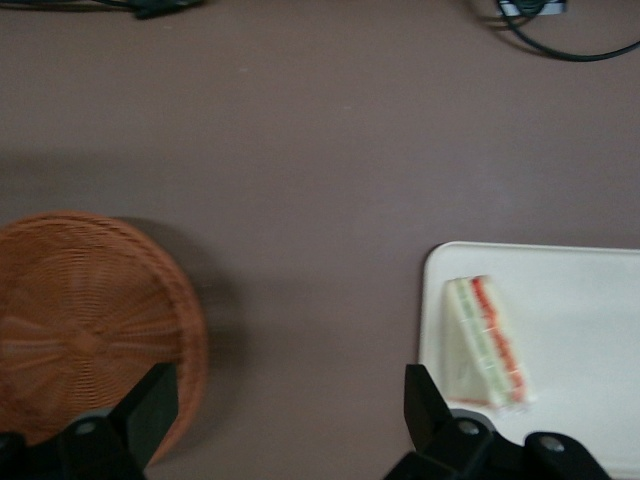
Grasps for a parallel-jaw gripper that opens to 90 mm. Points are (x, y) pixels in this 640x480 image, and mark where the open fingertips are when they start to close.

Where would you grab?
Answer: [[459, 364], [522, 348]]

